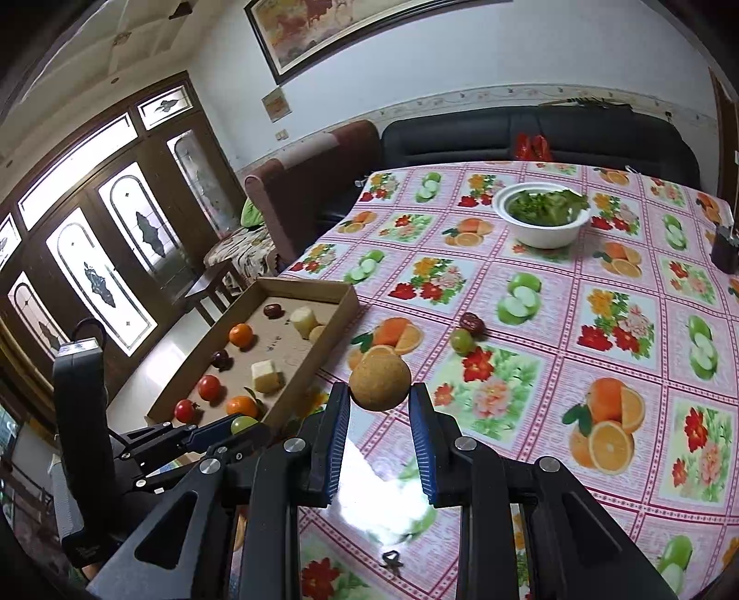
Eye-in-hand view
I'd like to know the distance between the armchair at pixel <300, 184> and the tray at pixel <342, 304>. A rough figure will do.
130 centimetres.
Distance of the small key at pixel <391, 561> from the lens? A rough figure will do.
15 centimetres.
Find the depth of the armchair at pixel <300, 184>. A rough figure will do.
137 centimetres.
what depth is the point at <301, 282> at
A rough figure will do.
41 centimetres.
I'd like the distance from the camera to the point at <556, 141>. A rough figure will do.
93 centimetres.
in the picture how much farther away the point at <324, 251> is than the loose green grape at pixel <461, 340>
A rough figure will do.
27 centimetres.
